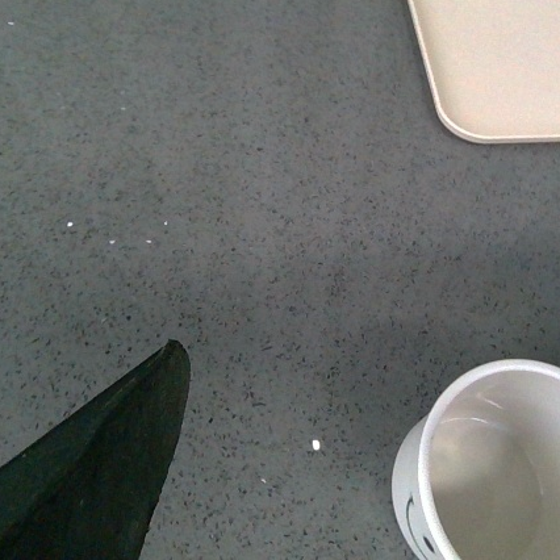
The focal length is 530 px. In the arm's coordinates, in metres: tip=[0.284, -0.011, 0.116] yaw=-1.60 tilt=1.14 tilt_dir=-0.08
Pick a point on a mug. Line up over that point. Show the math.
Mug: at (514, 468)
Where the gripper would land: (314, 514)
Error right in the picture: about 0.103 m
Error up in the picture: about 0.024 m
Picture right, in the arm's axes = (cos(yaw), sin(yaw)) = (cos(-1.60), sin(-1.60)) = (-0.029, -1.000)
Picture up, in the arm's axes = (-sin(yaw), cos(yaw)) = (1.000, -0.029)
Move = error right * picture right + error up * picture up = 0.103 * (-0.029, -1.000) + 0.024 * (1.000, -0.029) = (0.021, -0.104) m
Target = tip + move = (0.284, -0.011) + (0.021, -0.104) = (0.305, -0.115) m
Distance to move = sqrt(0.021^2 + (-0.104)^2) = 0.106 m
Lined up before the move (within 0.02 m)? 0.106 >= 0.02, so no
